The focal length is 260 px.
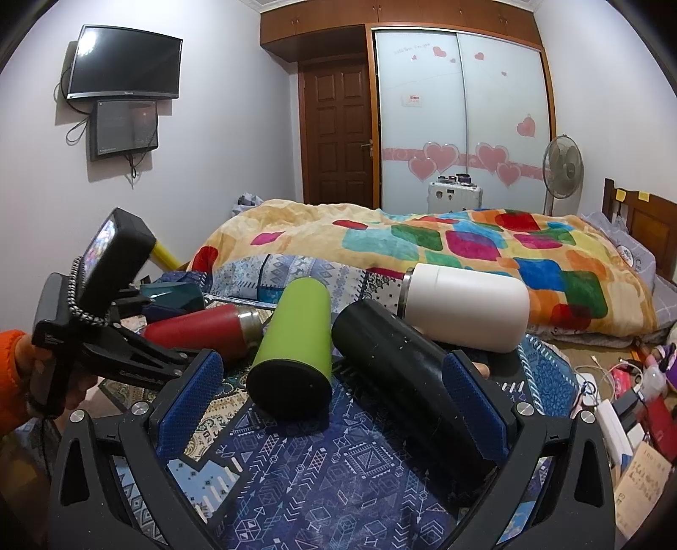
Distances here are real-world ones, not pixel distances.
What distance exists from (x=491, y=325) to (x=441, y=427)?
13.1 cm

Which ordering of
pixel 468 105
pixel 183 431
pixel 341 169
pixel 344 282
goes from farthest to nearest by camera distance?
pixel 341 169 → pixel 468 105 → pixel 344 282 → pixel 183 431

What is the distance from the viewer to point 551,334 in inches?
17.93

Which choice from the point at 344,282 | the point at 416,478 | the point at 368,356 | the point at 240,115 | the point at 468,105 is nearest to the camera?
the point at 416,478

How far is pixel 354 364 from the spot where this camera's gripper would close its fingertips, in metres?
0.091

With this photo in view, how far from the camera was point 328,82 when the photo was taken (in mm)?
2202

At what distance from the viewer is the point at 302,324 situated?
8.52 inches

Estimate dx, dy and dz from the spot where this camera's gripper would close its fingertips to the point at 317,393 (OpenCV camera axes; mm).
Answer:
(-10, 44, 46)

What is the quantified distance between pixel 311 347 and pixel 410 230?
0.583 meters

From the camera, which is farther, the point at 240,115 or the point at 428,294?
the point at 240,115

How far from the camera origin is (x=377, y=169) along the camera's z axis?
1.904 m

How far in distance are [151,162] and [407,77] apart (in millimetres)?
1894

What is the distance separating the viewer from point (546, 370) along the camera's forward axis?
0.804 ft

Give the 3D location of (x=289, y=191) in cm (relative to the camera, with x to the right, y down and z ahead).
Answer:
(-44.9, -96.6, 268.2)

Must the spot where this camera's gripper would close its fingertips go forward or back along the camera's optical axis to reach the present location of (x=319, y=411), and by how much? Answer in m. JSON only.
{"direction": "forward", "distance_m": 0.054}

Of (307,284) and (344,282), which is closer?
(307,284)

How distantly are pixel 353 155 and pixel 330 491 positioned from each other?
2.766 meters

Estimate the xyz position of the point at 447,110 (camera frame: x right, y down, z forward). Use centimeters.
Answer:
(88.6, -130.4, 154.5)

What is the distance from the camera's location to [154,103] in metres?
0.889

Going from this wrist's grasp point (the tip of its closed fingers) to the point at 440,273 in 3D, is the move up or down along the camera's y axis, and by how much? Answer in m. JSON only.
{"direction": "up", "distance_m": 0.044}

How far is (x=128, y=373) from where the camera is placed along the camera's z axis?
0.128 metres

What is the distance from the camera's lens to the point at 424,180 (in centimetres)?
184.6

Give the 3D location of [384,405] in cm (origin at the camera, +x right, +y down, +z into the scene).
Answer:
(4.5, 10.4, 19.9)

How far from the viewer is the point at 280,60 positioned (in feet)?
6.570

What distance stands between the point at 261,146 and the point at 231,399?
2.331 metres

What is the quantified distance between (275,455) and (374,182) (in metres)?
2.034

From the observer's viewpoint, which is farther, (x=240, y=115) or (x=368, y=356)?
(x=240, y=115)
